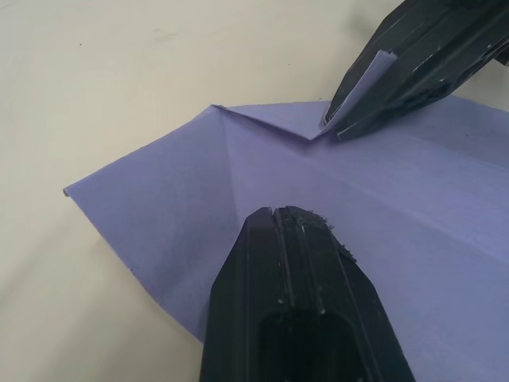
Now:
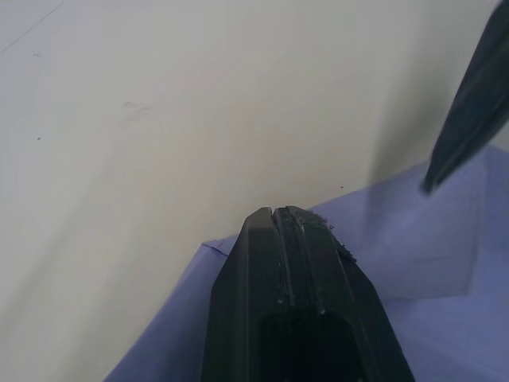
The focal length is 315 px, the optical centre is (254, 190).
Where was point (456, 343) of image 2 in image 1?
[388, 195]
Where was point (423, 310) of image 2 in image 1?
[368, 176]
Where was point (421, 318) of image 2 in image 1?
[366, 181]
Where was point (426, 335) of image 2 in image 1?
[367, 190]
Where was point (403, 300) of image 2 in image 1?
[354, 171]
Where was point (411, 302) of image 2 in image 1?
[360, 172]
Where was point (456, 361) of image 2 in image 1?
[386, 206]
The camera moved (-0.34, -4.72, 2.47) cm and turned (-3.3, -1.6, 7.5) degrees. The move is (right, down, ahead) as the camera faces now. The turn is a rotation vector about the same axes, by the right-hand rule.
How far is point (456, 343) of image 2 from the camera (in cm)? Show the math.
Match in image 1: (388, 195)
Lens distortion: small
Without the rotation = (388, 195) rotated by (3.3, 1.6, -7.5) degrees = (397, 158)
Parallax in y = 158 - 343 = -185 px
Pixels from centre = 158 - 190 = -32 px
Depth = (focal length * move down - pixels from centre * move ahead) / parallax = (315 * (-4.72) - (-32) * 2.47) / (-185) = (-1486.8 - (-79.04)) / (-185) = -1407.76 / (-185) = 7.6 cm
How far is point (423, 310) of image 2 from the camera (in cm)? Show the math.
Match in image 1: (368, 176)
Lens distortion: small
Without the rotation = (368, 176) rotated by (3.3, 1.6, -7.5) degrees = (375, 142)
Parallax in y = 142 - 310 = -168 px
Pixels from centre = 142 - 190 = -48 px
Depth = (focal length * move down - pixels from centre * move ahead) / parallax = (315 * (-4.72) - (-48) * 2.47) / (-168) = (-1486.8 - (-118.56)) / (-168) = -1368.24 / (-168) = 8.1 cm
